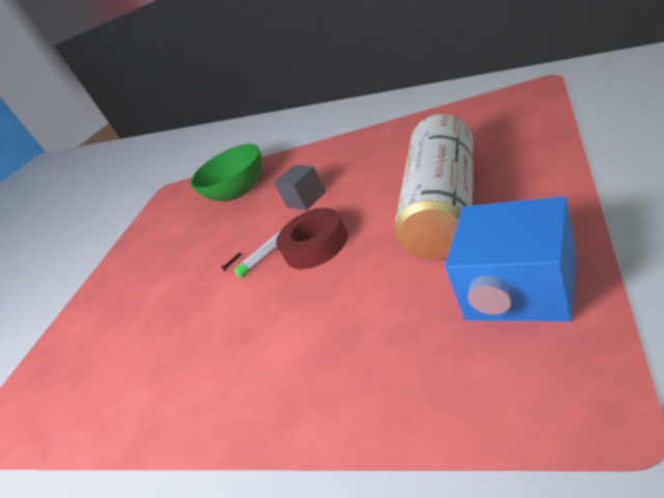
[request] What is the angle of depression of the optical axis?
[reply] 33°
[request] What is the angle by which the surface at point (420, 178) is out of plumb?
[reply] 83°
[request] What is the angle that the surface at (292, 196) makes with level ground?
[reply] 90°
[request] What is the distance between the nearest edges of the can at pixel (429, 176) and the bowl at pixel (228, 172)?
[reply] 0.191 metres
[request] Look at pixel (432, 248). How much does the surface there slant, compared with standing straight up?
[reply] 0°
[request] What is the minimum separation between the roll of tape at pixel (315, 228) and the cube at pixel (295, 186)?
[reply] 0.035 metres
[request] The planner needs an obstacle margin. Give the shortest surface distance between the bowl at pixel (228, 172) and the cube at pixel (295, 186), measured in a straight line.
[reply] 0.061 metres
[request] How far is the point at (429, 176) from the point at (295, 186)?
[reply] 0.166 metres
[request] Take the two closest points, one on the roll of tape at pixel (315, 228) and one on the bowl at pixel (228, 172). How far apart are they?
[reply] 0.123 metres
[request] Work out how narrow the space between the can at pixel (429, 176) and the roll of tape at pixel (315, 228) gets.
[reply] 0.059 metres
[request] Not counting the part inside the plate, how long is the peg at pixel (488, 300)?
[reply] 0.008 metres
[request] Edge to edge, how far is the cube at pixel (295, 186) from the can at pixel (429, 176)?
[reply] 0.100 metres
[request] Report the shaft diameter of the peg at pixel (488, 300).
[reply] 0.023 metres
